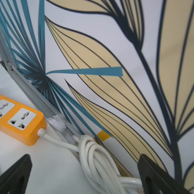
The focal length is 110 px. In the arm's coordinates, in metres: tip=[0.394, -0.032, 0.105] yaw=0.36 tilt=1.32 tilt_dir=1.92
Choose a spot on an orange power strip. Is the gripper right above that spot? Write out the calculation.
Orange power strip: pixel (5, 115)
Where the gripper would land: (82, 189)
Offset right in the image ≈ -0.141 m
Offset up in the image ≈ 0.089 m
Image right, in the arm's axes = (cos(yaw), sin(yaw)) = (cos(0.36), sin(0.36)) = (0.936, 0.352)
Image up, in the arm's axes = (-sin(yaw), cos(yaw)) = (-0.352, 0.936)
Move = offset right × image right + offset up × image up = -0.141 × (0.936, 0.352) + 0.089 × (-0.352, 0.936) = (-0.163, 0.034) m
Target = tip + move = (0.394, -0.032) + (-0.163, 0.034) = (0.231, 0.002) m
Distance to move = √((-0.163)² + 0.034²) = 0.167 m
Lined up (within 0.02 m)? 0.167 ≥ 0.02, so no
